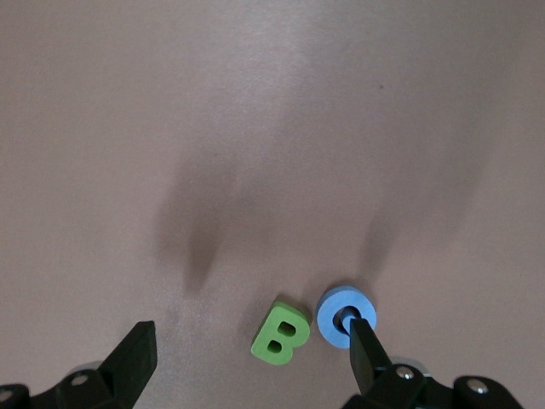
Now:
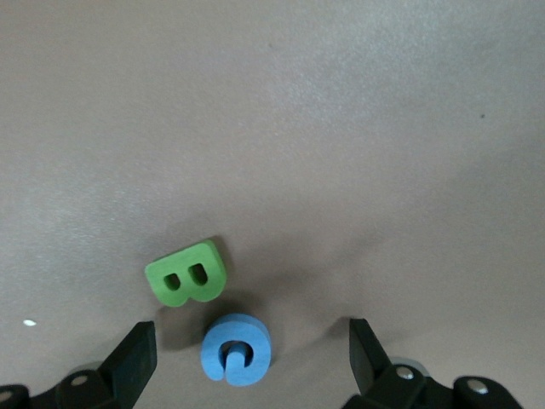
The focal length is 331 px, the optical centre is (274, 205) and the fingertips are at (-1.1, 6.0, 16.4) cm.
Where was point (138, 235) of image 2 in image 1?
[229, 334]
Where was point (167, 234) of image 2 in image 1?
[246, 319]
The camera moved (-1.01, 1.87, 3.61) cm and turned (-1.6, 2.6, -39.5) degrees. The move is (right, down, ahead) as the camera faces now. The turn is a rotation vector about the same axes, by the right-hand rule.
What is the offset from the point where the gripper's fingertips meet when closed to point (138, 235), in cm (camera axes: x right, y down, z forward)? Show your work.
Same point in image 1: (229, 334)
Lens distortion: small
With the camera's turn undone = (229, 334) rotated by (1.6, -2.6, 39.5) degrees = (146, 263)
Shift in y = 263 - 235 = 28 px
Pixels from centre = 263 - 205 = 58 px
Depth = (focal length * move down - pixels from centre * move ahead) / shift = (331 * 1.87 - 58 * 3.61) / 28 = (618.97 - 209.38) / 28 = 409.59 / 28 = 14.6 cm
Right of the camera = (x - centre x) * depth / focal length = (138 - 274) * 14.6 / 331 = -6.0 cm
Down from the camera = (y - centre y) * depth / focal length = (235 - 205) * 14.6 / 331 = 1.3 cm
Offset = (right, down, depth) - fingertips = (-6.0, 1.3, 14.6) - (-1.1, 6.0, 16.4) = (-4.9, -4.7, -1.8) cm
If I closed now, would that point be between the fingertips? no
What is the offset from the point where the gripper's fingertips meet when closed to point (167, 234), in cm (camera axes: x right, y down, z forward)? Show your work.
Same point in image 1: (246, 319)
Lens distortion: small
With the camera's turn undone = (246, 319) rotated by (1.6, -2.6, 39.5) degrees = (169, 262)
Shift in y = 262 - 234 = 28 px
Pixels from centre = 262 - 205 = 57 px
Depth = (focal length * move down - pixels from centre * move ahead) / shift = (331 * 1.87 - 57 * 3.61) / 28 = (618.97 - 205.77) / 28 = 413.2 / 28 = 14.8 cm
Right of the camera = (x - centre x) * depth / focal length = (167 - 274) * 14.8 / 331 = -4.8 cm
Down from the camera = (y - centre y) * depth / focal length = (234 - 205) * 14.8 / 331 = 1.3 cm
Offset = (right, down, depth) - fingertips = (-4.8, 1.3, 14.8) - (-1.1, 6.0, 16.4) = (-3.7, -4.7, -1.6) cm
If I closed now, would that point be between the fingertips? no
